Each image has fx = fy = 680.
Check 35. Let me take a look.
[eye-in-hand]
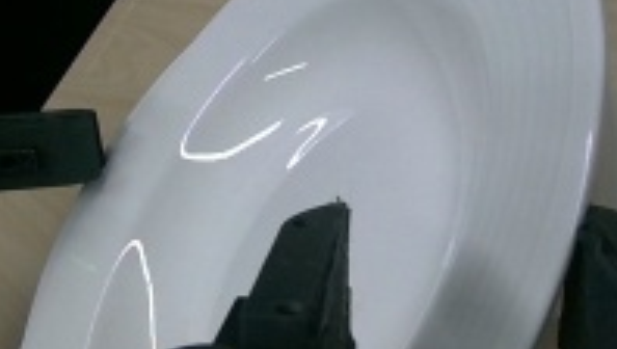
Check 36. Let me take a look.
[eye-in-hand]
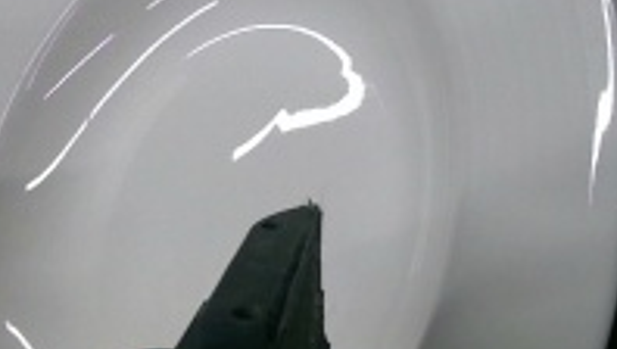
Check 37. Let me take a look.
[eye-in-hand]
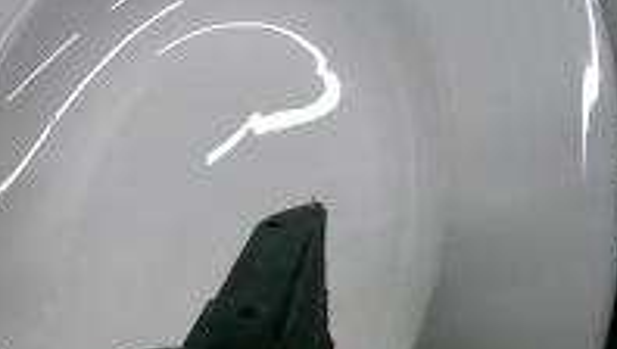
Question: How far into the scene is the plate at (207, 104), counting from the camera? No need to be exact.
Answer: Around 18 centimeters

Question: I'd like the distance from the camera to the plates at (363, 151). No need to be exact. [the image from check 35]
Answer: Around 20 centimeters

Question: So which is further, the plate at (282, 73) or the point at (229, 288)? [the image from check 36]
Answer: The plate at (282, 73)

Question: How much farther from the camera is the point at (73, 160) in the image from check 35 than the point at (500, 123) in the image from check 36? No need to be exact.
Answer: 16 centimeters

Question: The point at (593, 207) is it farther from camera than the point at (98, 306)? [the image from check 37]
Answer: No

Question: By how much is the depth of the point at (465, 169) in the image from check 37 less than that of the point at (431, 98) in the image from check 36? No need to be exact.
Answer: 3 centimeters

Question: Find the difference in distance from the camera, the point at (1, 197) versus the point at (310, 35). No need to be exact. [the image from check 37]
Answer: Around 4 centimeters

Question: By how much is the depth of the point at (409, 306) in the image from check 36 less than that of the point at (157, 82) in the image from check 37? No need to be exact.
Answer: 7 centimeters

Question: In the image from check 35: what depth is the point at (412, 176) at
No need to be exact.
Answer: Around 18 centimeters

